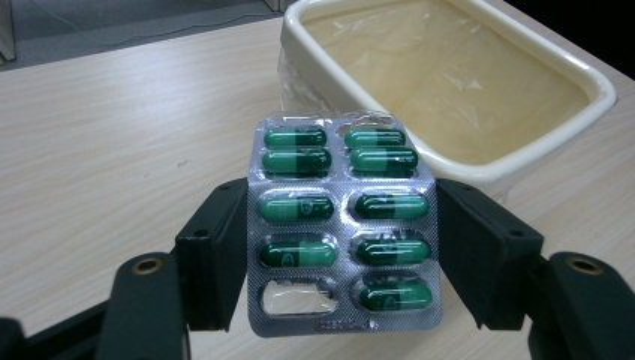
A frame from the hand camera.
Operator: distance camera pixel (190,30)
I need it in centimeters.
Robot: 156 centimeters
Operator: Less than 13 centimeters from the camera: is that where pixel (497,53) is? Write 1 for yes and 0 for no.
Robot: 0
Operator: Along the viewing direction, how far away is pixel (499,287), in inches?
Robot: 3 inches
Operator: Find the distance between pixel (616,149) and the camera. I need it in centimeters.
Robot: 38 centimeters
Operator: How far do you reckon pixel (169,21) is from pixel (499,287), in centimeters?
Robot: 188 centimeters
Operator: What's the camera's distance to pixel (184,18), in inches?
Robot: 64 inches
